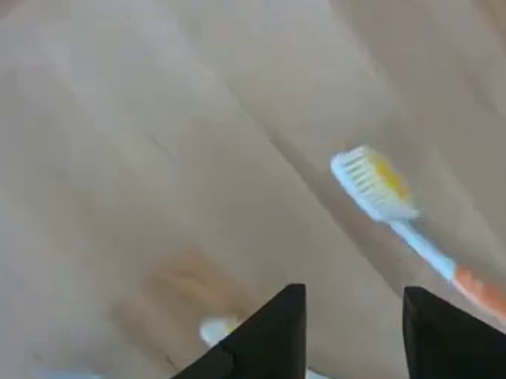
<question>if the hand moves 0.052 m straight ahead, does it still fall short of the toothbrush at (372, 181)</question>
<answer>yes</answer>
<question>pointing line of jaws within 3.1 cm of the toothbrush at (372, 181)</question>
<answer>yes</answer>
